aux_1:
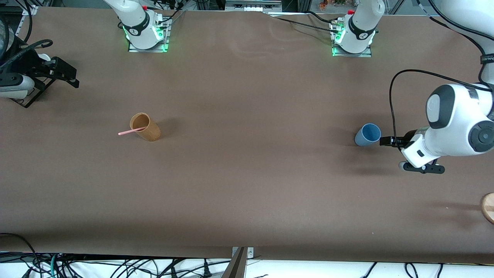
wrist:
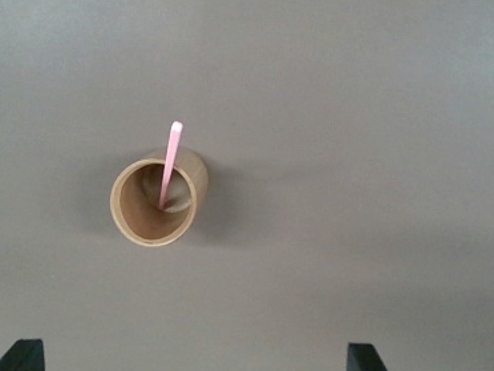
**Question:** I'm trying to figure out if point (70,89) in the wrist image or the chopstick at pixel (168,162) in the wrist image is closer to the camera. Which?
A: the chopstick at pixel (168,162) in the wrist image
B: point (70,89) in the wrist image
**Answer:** A

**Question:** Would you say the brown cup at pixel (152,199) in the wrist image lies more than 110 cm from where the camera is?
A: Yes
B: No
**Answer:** B

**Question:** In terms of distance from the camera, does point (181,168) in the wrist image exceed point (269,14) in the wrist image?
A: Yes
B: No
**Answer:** B

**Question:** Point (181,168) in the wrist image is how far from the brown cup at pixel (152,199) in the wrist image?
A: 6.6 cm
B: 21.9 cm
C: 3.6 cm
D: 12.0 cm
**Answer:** D

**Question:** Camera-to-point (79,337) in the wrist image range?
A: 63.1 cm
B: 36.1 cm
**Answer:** A

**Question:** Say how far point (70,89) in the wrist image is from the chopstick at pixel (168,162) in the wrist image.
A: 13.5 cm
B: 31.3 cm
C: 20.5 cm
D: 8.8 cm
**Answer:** C

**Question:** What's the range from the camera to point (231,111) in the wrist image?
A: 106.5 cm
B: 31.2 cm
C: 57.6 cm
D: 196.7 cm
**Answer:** C

